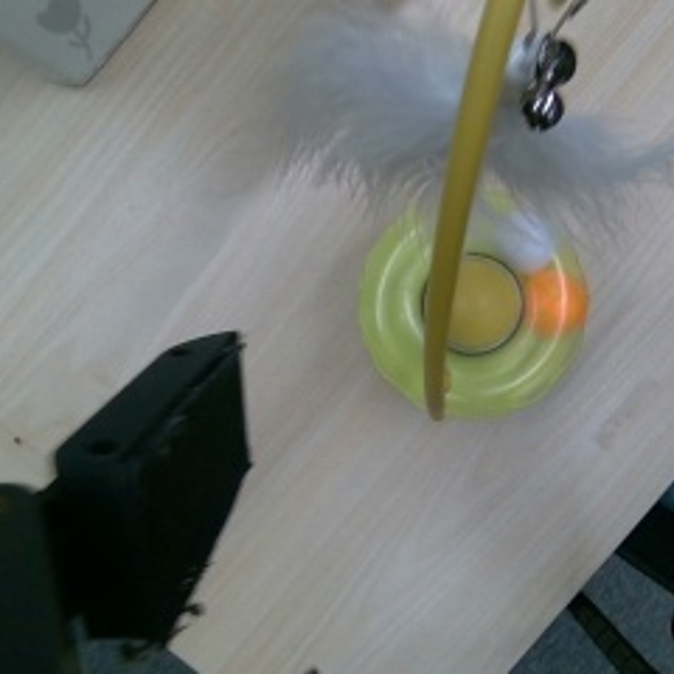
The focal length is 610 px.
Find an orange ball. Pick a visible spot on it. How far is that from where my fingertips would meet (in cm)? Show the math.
Where the fingertips would meet: pixel (470, 377), depth ≈ 11.4 cm
Orange ball: pixel (557, 293), depth ≈ 23.2 cm
Forward = object depth - fingertip depth = 23.2 - 11.4 = 11.8 cm
Right of the fingertips ≈ 4.3 cm
Down from the fingertips ≈ -2.4 cm
Distance = √(forward² + right² + down²) = √(11.8² + 4.3² + (-2.4)²) = 12.8 cm
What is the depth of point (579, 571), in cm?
28.6
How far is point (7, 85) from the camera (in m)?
0.281
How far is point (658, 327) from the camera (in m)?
0.279
